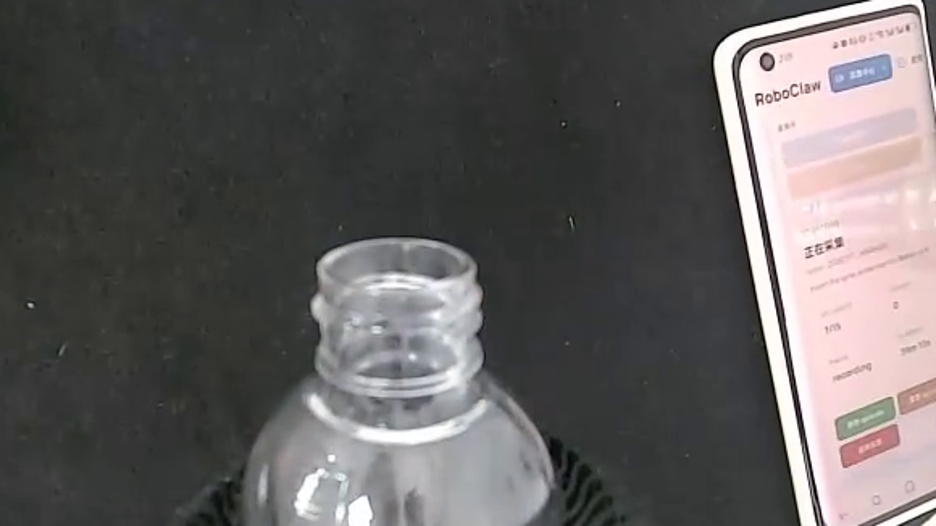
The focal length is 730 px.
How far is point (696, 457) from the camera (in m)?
0.225
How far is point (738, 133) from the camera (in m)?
0.213
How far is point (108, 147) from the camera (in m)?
0.172
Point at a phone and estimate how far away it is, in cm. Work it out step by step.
Location: (857, 270)
Edges: (814, 13), (908, 519)
Size in the image = sqrt((908 - 814)^2 + (519 - 13)^2) = 515 px
Real size ≈ 16.4 cm
Distance from the camera = focal length * real size / size in the image = 730 * 16.4 / 515 = 23.2 cm
